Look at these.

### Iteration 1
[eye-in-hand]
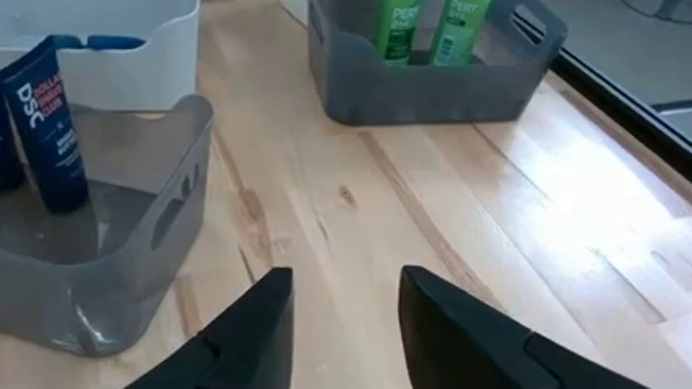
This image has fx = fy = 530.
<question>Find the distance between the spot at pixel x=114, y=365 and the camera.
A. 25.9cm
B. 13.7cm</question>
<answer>A</answer>
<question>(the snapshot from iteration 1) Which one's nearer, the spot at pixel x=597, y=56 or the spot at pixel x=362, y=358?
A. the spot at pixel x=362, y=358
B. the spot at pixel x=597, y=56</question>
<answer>A</answer>
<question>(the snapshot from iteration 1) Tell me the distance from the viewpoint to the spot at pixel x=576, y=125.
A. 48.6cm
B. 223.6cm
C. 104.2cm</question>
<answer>A</answer>

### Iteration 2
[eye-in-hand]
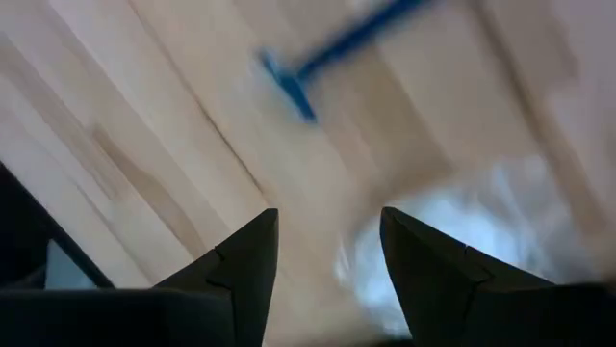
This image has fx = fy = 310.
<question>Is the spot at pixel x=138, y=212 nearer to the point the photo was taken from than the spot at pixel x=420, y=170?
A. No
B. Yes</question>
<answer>A</answer>
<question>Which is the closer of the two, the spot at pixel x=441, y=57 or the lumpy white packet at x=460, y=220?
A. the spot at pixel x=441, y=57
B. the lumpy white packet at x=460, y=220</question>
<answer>A</answer>
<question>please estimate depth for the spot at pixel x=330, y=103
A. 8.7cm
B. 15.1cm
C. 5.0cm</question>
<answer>B</answer>

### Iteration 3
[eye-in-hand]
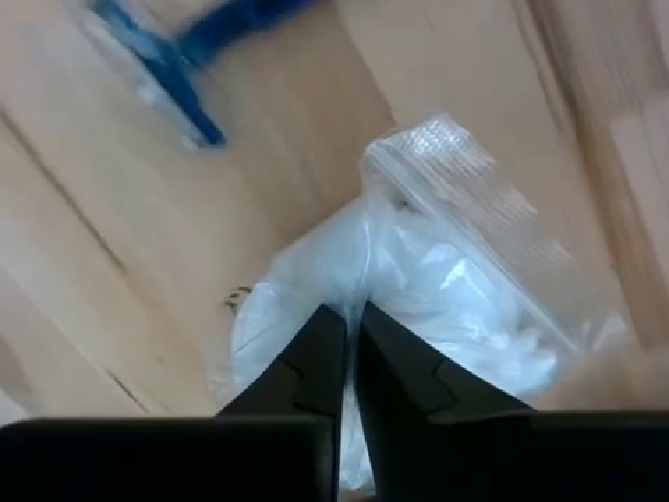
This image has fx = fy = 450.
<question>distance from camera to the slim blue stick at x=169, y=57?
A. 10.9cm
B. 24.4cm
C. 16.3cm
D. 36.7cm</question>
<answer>A</answer>

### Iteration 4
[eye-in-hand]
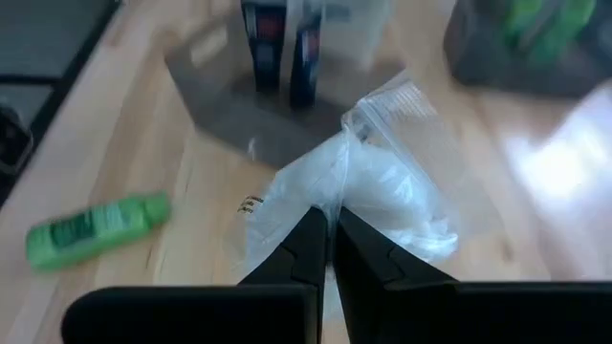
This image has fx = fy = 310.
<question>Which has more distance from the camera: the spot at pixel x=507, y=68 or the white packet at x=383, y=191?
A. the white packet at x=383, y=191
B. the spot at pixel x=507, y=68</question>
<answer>B</answer>
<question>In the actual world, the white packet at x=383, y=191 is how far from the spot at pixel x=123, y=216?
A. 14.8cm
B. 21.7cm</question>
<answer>B</answer>
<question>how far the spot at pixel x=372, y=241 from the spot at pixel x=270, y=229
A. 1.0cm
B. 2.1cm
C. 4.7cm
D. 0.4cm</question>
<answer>C</answer>

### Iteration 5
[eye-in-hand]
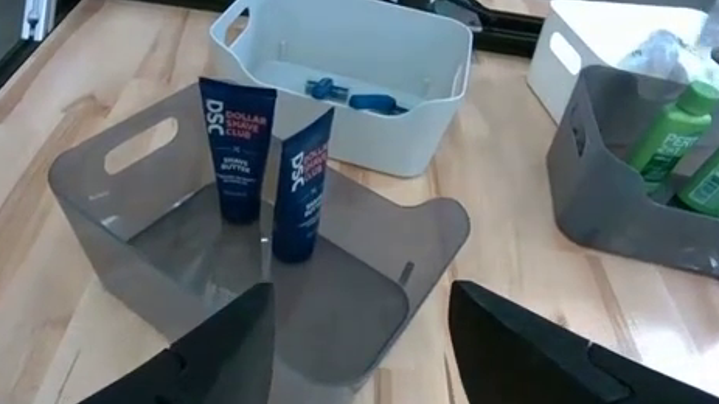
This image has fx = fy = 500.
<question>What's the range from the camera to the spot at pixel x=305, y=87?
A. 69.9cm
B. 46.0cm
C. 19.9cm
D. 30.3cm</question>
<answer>B</answer>
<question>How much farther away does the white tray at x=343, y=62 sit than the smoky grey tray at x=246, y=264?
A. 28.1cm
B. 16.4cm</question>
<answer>B</answer>
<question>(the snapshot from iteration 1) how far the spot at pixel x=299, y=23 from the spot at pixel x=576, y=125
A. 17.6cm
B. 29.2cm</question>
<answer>B</answer>
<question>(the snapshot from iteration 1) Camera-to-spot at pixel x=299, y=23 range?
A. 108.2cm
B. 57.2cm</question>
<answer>B</answer>
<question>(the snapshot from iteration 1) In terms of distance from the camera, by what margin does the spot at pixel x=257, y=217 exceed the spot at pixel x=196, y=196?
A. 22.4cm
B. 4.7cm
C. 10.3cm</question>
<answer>B</answer>
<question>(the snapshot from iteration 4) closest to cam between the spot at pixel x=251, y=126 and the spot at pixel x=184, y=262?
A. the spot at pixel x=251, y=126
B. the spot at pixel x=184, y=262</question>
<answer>B</answer>
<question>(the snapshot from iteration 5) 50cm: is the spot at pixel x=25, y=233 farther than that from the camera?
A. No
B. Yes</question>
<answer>A</answer>
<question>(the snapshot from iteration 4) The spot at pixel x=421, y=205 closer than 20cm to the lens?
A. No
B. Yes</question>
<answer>B</answer>
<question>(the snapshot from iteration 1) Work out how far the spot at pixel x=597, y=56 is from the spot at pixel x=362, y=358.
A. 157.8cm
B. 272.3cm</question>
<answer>B</answer>
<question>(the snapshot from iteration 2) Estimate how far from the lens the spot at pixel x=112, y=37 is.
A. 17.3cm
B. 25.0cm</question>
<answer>A</answer>
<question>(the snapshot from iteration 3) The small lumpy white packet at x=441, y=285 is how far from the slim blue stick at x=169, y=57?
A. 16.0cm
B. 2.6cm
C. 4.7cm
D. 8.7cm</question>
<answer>D</answer>
